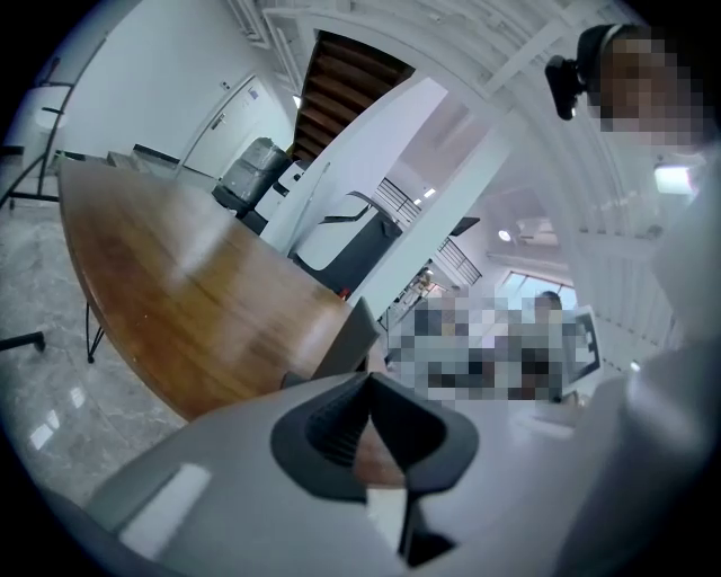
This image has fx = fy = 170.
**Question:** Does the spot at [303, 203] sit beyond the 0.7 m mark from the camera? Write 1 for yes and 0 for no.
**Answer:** 1

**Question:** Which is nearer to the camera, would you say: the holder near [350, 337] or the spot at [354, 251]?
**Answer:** holder near [350, 337]

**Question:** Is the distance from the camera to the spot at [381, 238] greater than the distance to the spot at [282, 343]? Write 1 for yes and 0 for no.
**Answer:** 1

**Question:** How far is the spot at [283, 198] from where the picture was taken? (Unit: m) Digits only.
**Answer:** 1.69

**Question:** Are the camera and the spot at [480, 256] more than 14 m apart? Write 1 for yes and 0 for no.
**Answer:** 0

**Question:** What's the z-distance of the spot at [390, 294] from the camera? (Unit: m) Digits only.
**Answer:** 1.08

